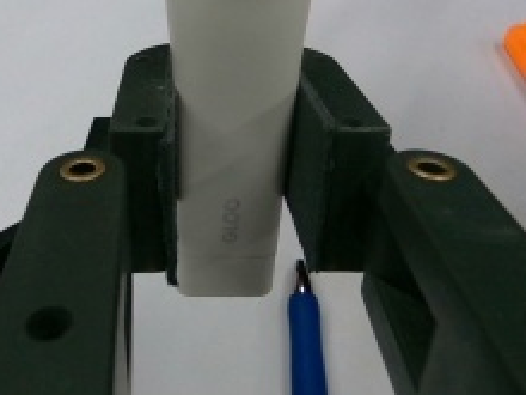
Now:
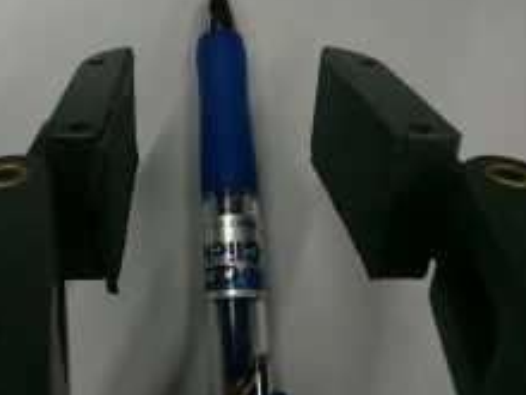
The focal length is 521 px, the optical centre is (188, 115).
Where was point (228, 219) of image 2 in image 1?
out of view
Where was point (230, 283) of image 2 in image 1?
out of view
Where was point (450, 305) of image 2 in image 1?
on the gripper
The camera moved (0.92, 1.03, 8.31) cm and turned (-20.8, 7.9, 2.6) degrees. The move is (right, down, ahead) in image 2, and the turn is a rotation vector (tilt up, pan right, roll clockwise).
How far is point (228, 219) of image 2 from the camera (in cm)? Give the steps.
Same point in image 1: out of view, so can't triangulate
Depth by eye ≈ 10.1 cm
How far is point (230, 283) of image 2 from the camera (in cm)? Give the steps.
Same point in image 1: out of view, so can't triangulate
Depth by eye ≈ 9.5 cm
